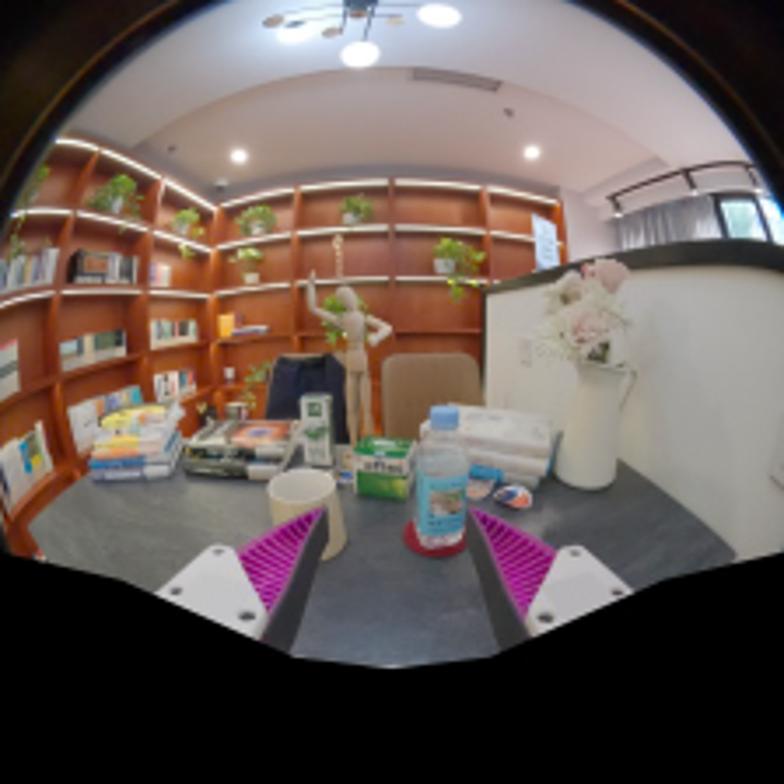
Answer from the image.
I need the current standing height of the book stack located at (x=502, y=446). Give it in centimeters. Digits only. 7.9
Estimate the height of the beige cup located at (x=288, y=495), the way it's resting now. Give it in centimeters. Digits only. 8.7
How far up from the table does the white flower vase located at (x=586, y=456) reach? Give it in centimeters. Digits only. 19.4
